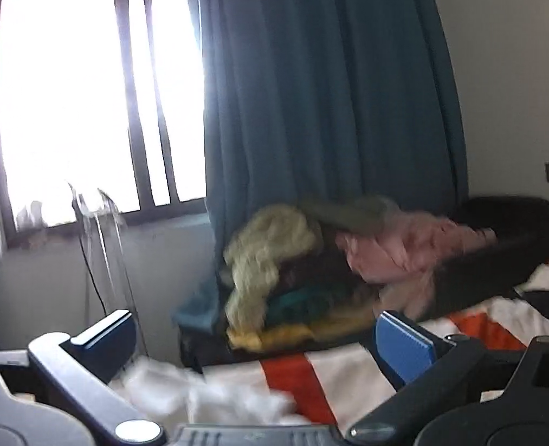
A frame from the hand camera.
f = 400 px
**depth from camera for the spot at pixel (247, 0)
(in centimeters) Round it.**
Around 183 cm.

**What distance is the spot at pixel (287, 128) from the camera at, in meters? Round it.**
1.92 m.

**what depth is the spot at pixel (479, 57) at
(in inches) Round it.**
Around 73 in.

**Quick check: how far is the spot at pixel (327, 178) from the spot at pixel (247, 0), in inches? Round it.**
39 in or so.

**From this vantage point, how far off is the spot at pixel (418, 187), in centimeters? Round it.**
Roughly 212 cm from the viewpoint.

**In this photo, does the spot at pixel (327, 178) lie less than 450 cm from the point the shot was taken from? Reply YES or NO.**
YES.

